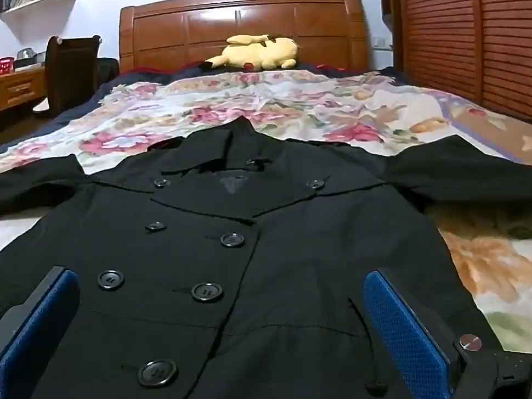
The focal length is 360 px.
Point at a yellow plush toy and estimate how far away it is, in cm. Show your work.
Pixel: (259, 51)
Edges: (221, 52), (298, 52)
Size in pixels = 298 - 221 = 77 px
Actual size ~ 41.0 cm
Depth = focal length * actual size / size in pixels = 360 * 41.0 / 77 = 191.7 cm
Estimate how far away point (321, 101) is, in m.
1.145
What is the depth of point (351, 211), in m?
0.370
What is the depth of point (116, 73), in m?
2.046
